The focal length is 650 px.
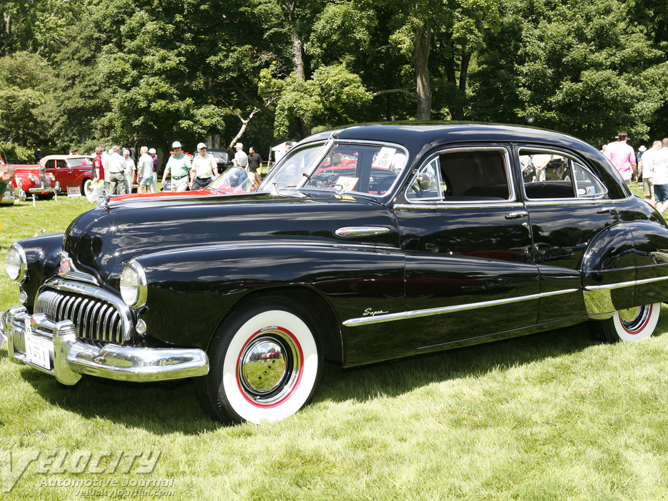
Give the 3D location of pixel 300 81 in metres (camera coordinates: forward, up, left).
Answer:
(25.74, 6.63, 1.32)

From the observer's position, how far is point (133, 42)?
3019cm

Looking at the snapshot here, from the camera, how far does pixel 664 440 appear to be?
12.1 ft

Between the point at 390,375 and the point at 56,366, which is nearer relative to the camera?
the point at 56,366

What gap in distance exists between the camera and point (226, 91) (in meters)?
32.6

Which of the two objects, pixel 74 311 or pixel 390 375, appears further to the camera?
pixel 390 375

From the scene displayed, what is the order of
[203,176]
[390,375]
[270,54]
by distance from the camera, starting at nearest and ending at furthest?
[390,375] < [203,176] < [270,54]

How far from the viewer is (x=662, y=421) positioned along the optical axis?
13.0ft

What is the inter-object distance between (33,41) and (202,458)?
63365 millimetres

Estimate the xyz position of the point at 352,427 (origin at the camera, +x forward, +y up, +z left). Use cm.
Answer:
(392, -106, -11)

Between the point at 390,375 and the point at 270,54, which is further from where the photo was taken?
the point at 270,54

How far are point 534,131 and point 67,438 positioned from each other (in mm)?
4116

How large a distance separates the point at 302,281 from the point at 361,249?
0.54 m

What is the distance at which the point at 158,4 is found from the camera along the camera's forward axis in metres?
31.4

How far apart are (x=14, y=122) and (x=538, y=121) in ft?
108

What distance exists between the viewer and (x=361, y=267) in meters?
4.11

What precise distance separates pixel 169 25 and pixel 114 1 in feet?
13.8

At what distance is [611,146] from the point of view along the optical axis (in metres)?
14.2

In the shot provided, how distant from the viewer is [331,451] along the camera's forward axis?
3585mm

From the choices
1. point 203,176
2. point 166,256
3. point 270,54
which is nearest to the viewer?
point 166,256

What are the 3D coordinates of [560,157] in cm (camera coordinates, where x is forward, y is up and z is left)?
(550, 79, -191)

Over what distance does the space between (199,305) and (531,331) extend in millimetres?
2667

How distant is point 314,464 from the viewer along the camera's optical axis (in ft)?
11.4
